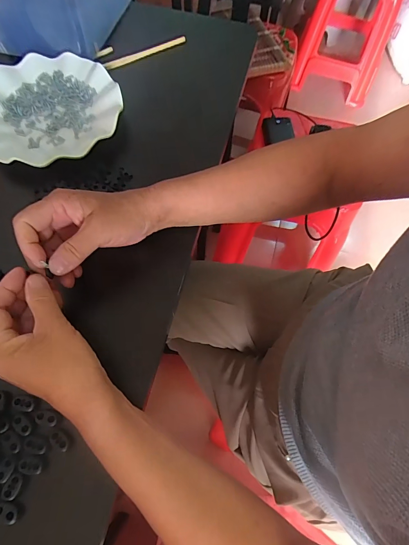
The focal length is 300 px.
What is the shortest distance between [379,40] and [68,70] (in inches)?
62.81

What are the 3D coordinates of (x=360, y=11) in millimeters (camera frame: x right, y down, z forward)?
(994, -1639, 2166)

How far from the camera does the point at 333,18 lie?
159.8 cm

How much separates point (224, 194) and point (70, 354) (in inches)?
8.50

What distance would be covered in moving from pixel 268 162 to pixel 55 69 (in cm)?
33.7

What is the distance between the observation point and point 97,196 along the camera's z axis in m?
0.29

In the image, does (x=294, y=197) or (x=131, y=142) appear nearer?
(x=294, y=197)

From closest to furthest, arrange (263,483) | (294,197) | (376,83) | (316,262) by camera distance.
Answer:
1. (294,197)
2. (263,483)
3. (316,262)
4. (376,83)

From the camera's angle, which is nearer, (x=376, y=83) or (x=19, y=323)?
(x=19, y=323)

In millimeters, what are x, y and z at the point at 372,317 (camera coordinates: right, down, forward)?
(146, 41, 261)

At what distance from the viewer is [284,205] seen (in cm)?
35.6

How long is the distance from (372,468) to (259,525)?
0.319 ft

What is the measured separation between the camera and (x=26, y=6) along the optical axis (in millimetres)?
445

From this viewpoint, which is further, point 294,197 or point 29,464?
point 294,197

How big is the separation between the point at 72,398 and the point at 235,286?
0.30m

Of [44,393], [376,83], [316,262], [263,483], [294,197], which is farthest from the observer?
[376,83]

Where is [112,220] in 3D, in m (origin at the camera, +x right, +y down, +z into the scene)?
(-0.084, -0.046, 0.287)

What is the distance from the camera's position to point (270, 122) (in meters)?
0.83

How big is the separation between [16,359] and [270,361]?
31.5 centimetres

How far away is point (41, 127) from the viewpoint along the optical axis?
42.5 centimetres

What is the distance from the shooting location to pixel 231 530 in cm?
19.8

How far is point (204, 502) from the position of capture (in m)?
0.21

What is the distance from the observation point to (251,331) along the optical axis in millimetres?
451
